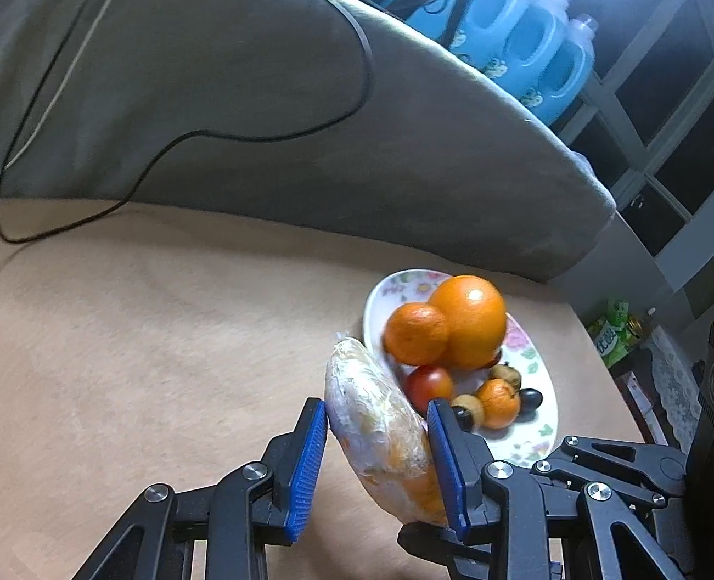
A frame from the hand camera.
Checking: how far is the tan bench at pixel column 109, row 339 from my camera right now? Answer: Estimated at 5.9 in.
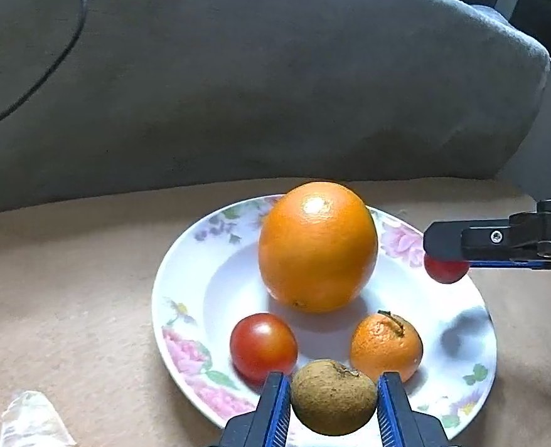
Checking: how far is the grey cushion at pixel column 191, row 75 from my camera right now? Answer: Estimated at 9.8 in.
